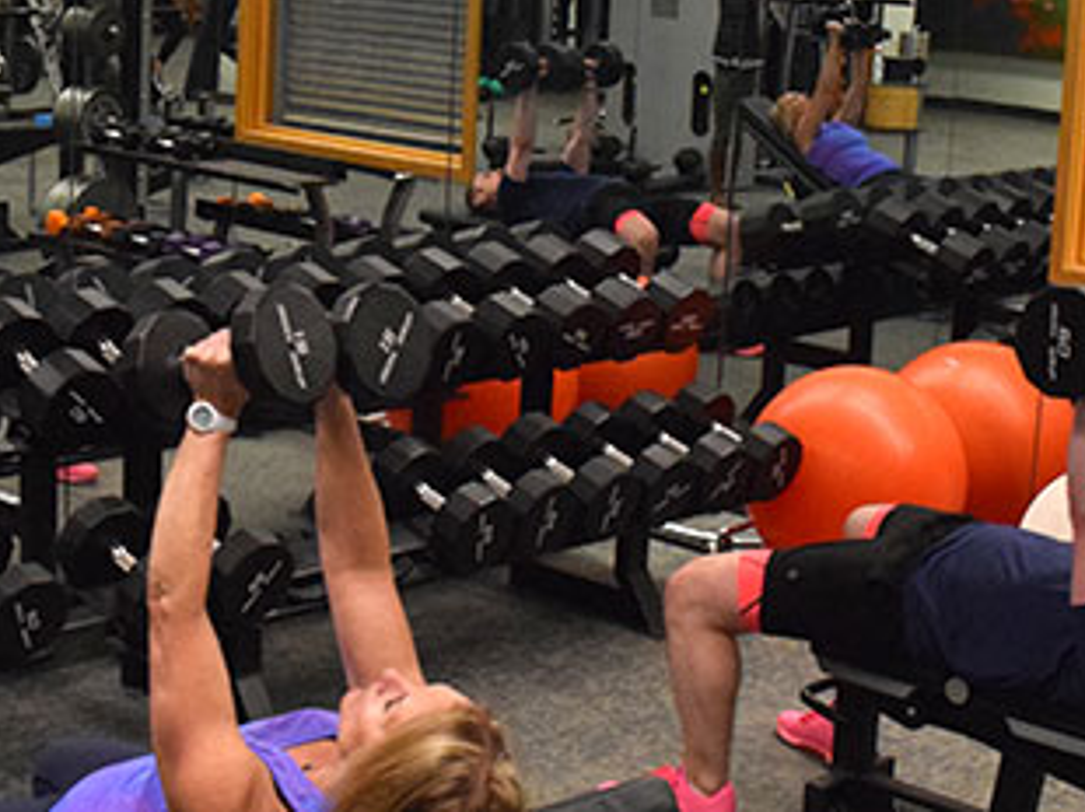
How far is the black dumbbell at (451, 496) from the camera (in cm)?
389.1
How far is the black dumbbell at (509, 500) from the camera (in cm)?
396.3
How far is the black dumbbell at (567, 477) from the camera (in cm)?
406.6
